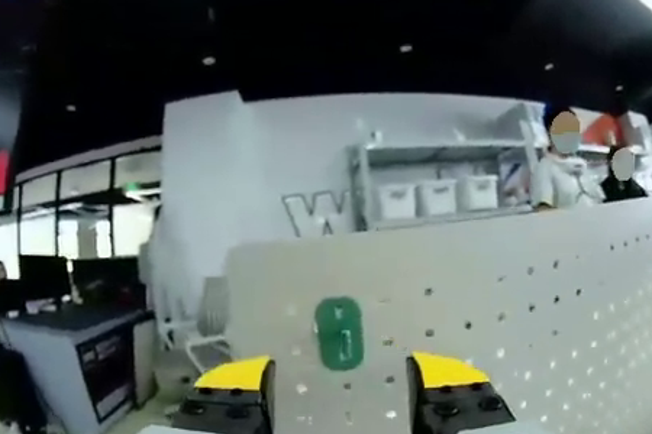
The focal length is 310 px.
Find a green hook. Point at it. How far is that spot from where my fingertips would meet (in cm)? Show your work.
Where the fingertips would meet: pixel (329, 333), depth ≈ 12.4 cm
Green hook: pixel (339, 334), depth ≈ 16.3 cm
Ahead = object depth − fingertip depth = 16.3 − 12.4 = 3.9 cm
Right of the fingertips ≈ 0.5 cm
Down from the fingertips ≈ 1.7 cm
Distance = √(ahead² + right² + down²) = √(3.9² + 0.5² + 1.7²) = 4.3 cm
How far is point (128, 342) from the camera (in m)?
1.639
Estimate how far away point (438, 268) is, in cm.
17.0
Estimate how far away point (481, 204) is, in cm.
206.7
